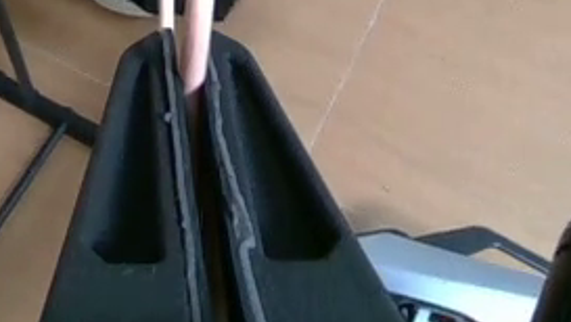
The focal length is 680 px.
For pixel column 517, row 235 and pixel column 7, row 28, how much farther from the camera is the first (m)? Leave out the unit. 0.31
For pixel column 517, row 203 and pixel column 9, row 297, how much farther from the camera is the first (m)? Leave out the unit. 0.21
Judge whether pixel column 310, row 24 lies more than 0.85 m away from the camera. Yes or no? yes
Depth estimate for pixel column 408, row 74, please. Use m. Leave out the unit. 1.38
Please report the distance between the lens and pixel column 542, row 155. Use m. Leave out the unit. 1.35
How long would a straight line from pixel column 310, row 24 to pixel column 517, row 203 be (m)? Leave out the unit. 0.49
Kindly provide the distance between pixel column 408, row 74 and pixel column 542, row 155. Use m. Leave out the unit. 0.27
